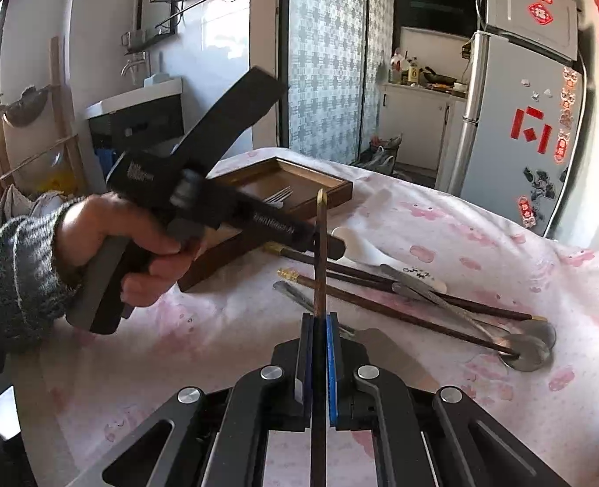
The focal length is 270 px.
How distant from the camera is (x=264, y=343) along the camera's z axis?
201 mm

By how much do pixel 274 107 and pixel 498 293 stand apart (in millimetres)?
903

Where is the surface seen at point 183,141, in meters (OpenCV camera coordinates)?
(-0.065, -0.056, 0.131)

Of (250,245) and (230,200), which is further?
(250,245)

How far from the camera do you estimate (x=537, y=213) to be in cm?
62.9

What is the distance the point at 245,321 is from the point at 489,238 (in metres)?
0.334

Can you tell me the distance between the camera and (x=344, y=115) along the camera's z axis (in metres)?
1.462

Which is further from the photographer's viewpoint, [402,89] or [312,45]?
[402,89]

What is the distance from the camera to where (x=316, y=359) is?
0.101 meters

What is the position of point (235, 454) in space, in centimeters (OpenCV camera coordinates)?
(-1.6, 4.8, 4.7)

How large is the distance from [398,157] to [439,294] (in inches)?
81.54

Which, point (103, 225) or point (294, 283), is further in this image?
point (294, 283)

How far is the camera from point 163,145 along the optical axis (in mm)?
1105

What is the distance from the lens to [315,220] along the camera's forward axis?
0.347m

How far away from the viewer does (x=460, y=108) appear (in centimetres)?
92.9

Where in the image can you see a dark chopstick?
(320, 261)

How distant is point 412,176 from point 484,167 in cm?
132.3

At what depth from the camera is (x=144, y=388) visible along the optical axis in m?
0.160
